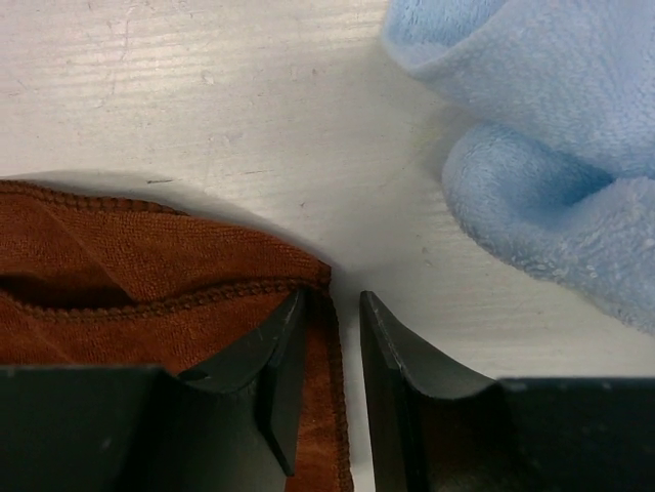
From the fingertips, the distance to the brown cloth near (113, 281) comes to 3 in.
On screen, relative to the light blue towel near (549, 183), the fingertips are lower.
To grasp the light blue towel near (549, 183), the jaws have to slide right.
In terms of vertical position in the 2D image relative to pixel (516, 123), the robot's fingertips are further down.
